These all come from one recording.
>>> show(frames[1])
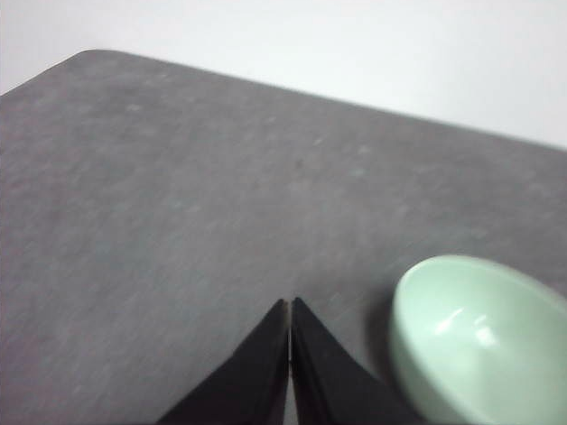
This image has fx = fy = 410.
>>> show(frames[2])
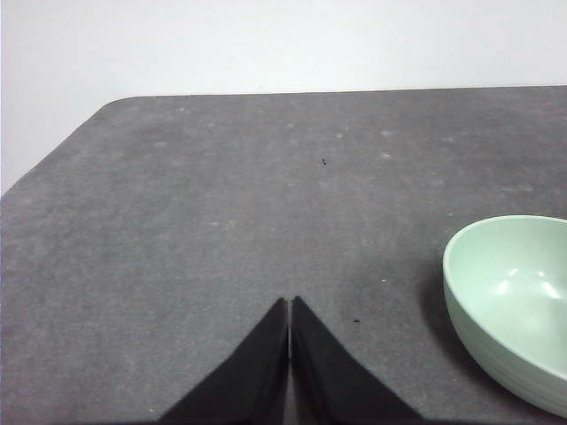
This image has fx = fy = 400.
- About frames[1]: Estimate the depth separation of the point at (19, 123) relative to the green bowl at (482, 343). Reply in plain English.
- The point at (19, 123) sits 5.4 inches further back.
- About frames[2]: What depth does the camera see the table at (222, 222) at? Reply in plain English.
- 14.8 inches or so.
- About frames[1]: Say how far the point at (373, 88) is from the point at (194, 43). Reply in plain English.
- approx 12.4 inches
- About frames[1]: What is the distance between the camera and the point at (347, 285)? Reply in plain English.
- Its depth is about 12.9 inches.
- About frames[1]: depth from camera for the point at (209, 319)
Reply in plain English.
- Maybe 10.7 inches.
